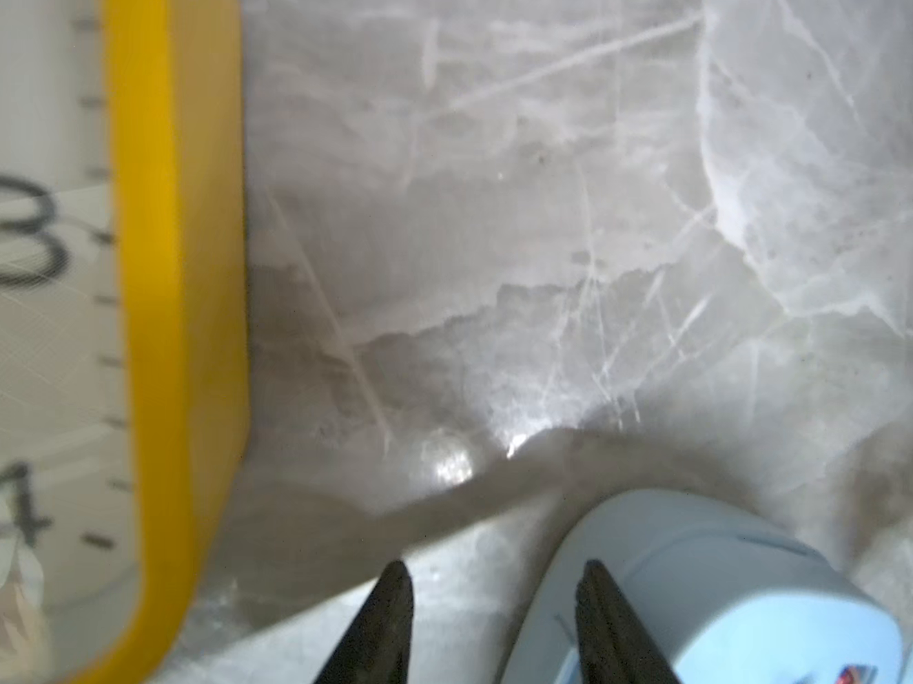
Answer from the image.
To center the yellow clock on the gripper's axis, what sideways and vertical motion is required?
4.9 centimeters left, then 6.4 centimeters up

